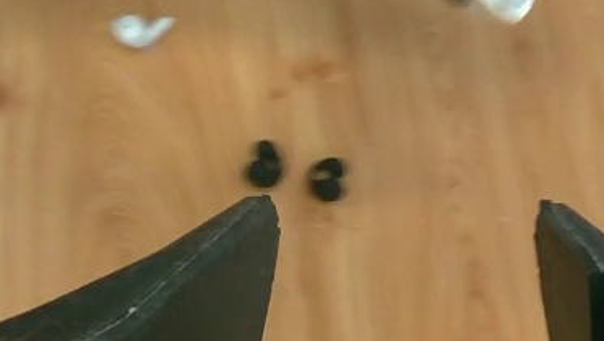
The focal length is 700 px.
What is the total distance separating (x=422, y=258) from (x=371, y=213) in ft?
0.143

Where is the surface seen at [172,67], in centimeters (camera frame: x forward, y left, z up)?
(39.9, 6.8, 5.7)

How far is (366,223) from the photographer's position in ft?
1.370

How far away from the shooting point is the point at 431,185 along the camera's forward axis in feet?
1.456

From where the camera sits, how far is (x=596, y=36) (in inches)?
21.81

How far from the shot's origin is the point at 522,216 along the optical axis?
0.466 meters

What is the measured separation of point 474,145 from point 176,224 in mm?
208

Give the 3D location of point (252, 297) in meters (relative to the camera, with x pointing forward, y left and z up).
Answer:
(0.137, 0.009, -0.024)

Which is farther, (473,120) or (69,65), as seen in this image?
(473,120)

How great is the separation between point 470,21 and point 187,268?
0.435 m

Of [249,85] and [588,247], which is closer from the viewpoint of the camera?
[588,247]

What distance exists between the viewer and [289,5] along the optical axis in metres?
0.440

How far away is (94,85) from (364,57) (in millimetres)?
164

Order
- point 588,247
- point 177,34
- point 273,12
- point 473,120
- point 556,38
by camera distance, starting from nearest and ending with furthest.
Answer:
point 588,247 < point 177,34 < point 273,12 < point 473,120 < point 556,38

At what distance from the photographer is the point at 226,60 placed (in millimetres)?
412

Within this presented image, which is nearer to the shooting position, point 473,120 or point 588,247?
point 588,247

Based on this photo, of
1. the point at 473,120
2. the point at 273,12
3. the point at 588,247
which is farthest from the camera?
the point at 473,120

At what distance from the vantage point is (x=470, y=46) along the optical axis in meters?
0.493

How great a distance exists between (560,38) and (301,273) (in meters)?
0.300

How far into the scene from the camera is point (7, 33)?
37.0cm

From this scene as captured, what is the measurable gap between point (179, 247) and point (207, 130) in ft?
0.924

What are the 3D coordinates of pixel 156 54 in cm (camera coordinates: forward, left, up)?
(39.7, 7.7, 6.4)

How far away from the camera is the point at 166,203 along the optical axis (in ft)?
1.234
